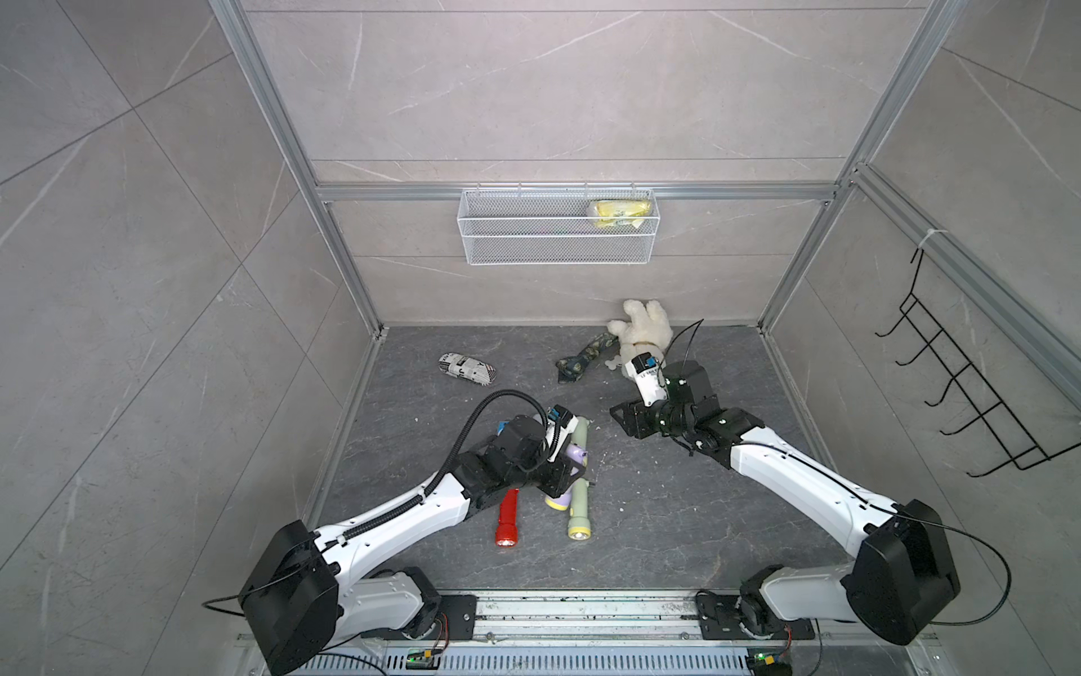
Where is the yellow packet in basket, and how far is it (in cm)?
(612, 212), 86.3 cm
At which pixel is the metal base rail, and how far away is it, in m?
(520, 634), 0.744 m
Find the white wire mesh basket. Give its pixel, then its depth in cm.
(586, 227), 91.3 cm
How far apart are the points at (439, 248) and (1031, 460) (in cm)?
116.3
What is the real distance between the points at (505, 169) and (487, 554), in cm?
82.0
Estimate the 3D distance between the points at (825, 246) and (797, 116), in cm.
34.5
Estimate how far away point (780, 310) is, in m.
1.20
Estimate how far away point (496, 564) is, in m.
0.82
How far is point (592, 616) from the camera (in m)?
0.76
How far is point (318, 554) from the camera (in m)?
0.43
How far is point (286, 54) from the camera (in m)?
0.75
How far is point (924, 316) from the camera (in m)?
0.75
